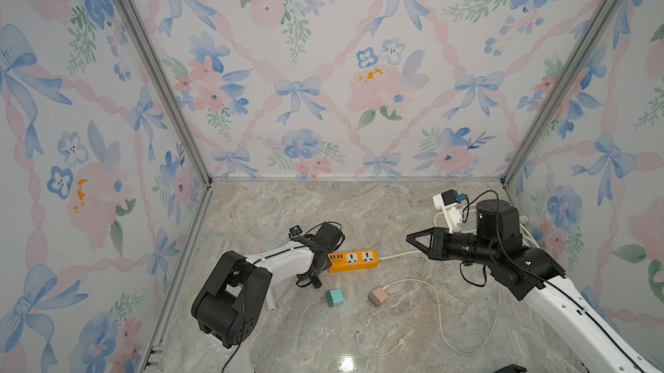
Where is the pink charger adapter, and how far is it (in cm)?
(376, 297), 90.3 cm
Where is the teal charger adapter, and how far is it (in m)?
(334, 297), 0.906 m
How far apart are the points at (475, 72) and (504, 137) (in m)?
0.287
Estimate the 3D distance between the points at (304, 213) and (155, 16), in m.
0.697
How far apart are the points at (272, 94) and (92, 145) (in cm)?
50.5
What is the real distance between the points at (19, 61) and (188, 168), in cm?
64.7
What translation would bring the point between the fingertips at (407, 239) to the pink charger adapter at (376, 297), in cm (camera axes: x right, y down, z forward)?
-4.9, 18.4, 18.3
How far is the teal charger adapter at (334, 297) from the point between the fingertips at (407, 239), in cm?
31.2
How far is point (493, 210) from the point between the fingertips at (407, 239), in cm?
21.2
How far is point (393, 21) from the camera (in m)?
0.837
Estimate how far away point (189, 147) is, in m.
1.113
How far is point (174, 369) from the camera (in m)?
0.808
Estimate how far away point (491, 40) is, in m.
0.872
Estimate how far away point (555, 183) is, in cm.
101.1
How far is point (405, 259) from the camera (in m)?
1.013
